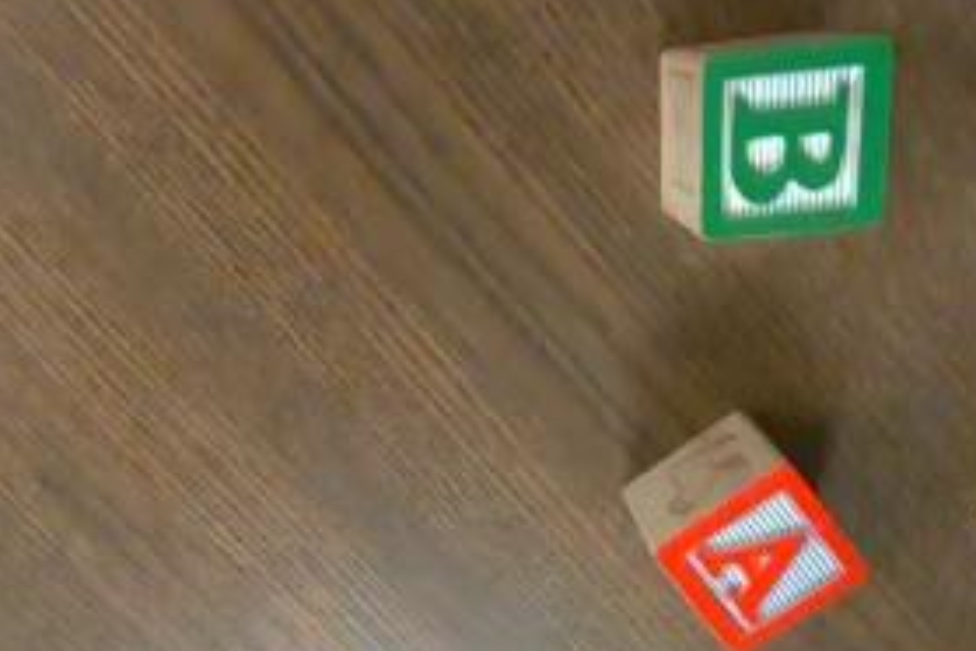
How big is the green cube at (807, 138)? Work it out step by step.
Actual span ≈ 3.6 cm
Endpoints: (662, 138), (886, 138)
Span in pixels = 886 - 662 = 224 px
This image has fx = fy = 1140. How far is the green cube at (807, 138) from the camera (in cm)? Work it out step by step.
Distance = focal length * actual span / span in pixels = 1140 * 3.6 / 224 = 18.3 cm
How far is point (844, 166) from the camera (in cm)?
18.6
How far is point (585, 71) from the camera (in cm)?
21.1
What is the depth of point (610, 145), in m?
0.216
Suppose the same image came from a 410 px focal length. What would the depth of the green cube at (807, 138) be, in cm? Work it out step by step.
Distance = focal length * actual span / span in pixels = 410 * 3.6 / 224 = 6.6 cm
